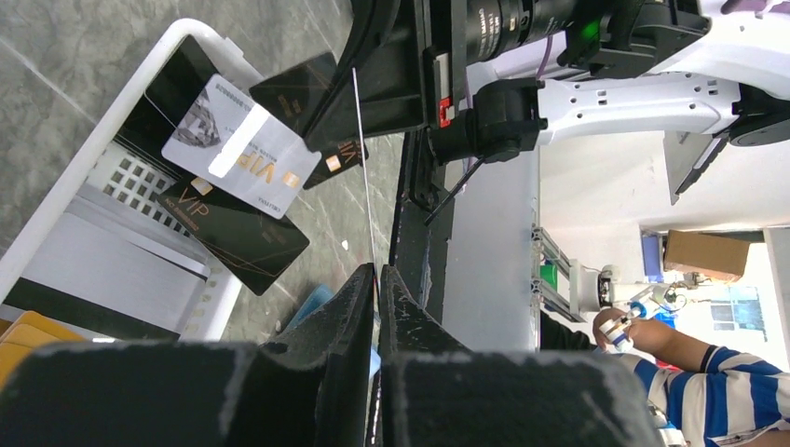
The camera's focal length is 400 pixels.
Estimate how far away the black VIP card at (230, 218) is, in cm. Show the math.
Real size ≈ 8.3 cm
Edge pixels: (187, 177), (285, 269)
Size in pixels = √((285 − 187)² + (269 − 177)²) = 134 px
Distance = focal length × real size ÷ size in pixels = 400 × 8.3 ÷ 134 = 24.8 cm
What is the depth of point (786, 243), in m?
2.094
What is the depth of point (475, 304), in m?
0.633
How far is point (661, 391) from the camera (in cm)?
104.2
